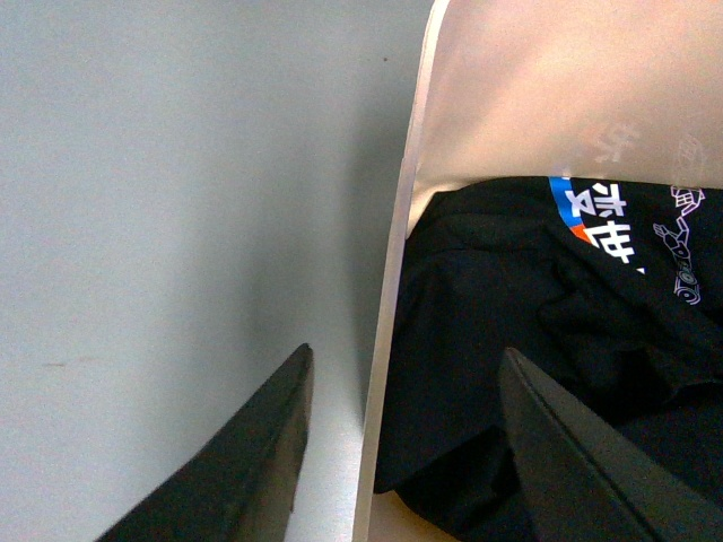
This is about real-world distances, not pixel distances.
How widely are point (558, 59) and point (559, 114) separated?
0.149ft

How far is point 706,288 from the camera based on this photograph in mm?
282

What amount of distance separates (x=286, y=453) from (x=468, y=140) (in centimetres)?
20.8

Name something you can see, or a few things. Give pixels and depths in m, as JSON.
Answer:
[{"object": "crumpled black garment", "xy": [507, 294], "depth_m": 0.273}]

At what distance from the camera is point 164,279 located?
321 millimetres

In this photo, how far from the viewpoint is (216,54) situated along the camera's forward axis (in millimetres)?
341

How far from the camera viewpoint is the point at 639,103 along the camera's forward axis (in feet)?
0.629

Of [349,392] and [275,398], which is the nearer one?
[275,398]

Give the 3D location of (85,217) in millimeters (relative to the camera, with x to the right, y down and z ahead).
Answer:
(-201, -44, 326)

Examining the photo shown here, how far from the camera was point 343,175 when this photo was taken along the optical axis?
33.0 cm

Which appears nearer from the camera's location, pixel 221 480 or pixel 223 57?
pixel 221 480

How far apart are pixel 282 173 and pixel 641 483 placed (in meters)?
0.303

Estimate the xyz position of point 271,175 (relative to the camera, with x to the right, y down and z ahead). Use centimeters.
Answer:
(-6.5, -7.5, 33.0)

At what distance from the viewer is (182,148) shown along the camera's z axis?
0.332 metres

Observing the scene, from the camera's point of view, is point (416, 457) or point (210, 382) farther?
point (210, 382)

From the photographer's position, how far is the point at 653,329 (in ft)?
0.869

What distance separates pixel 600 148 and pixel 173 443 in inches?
12.66

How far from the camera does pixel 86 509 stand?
301 mm
